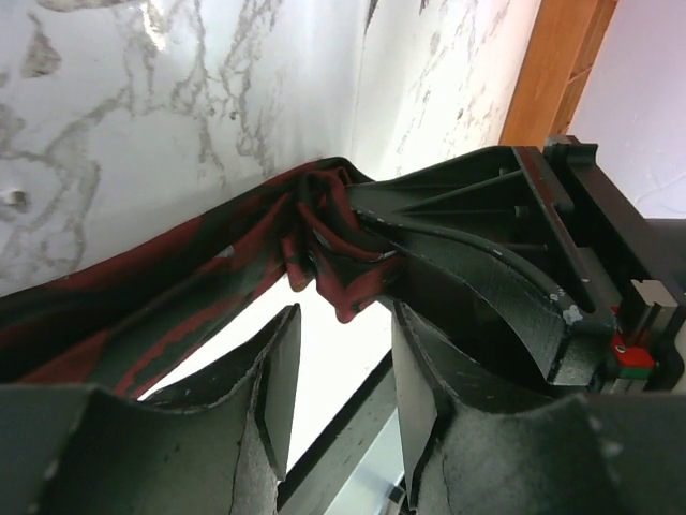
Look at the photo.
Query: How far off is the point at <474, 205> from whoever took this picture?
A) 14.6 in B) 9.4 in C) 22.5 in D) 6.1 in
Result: D)
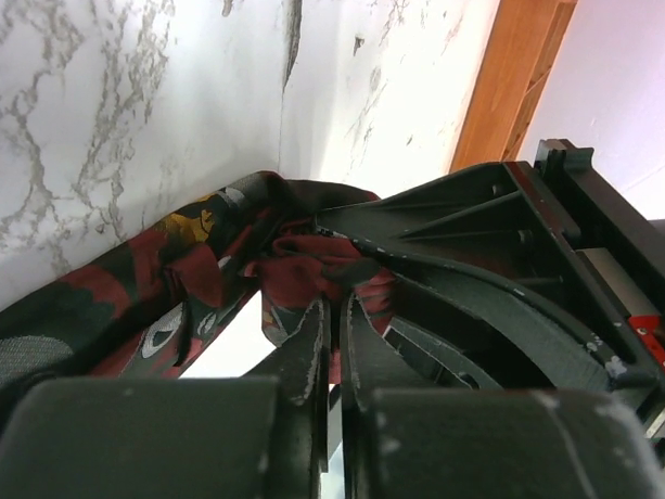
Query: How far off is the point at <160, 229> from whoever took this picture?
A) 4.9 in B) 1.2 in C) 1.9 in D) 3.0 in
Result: A)
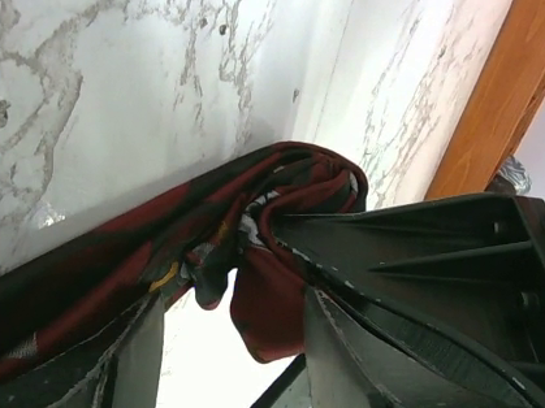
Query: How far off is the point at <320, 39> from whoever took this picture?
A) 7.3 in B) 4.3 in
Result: A)
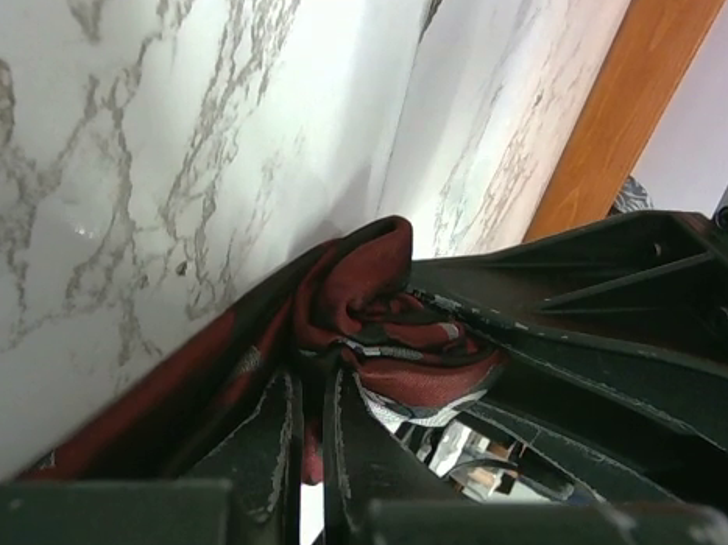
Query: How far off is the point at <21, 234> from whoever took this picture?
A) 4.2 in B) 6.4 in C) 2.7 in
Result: C)
